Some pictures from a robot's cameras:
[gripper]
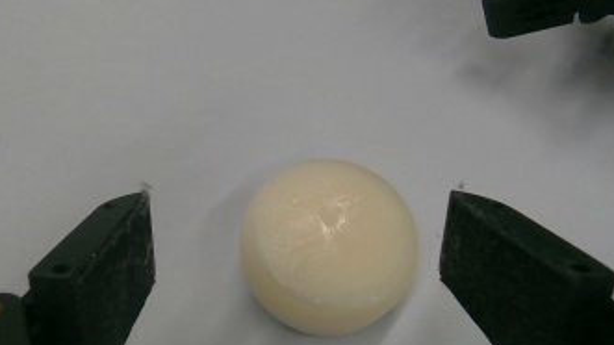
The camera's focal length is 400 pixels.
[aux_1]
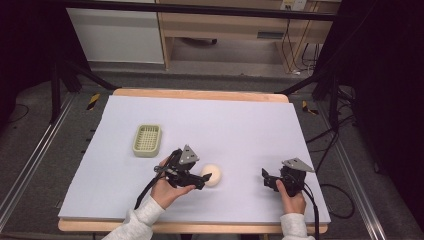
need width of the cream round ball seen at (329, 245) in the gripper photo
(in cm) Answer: Approx. 6.3 centimetres
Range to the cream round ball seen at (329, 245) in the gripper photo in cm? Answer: Approx. 13.9 centimetres
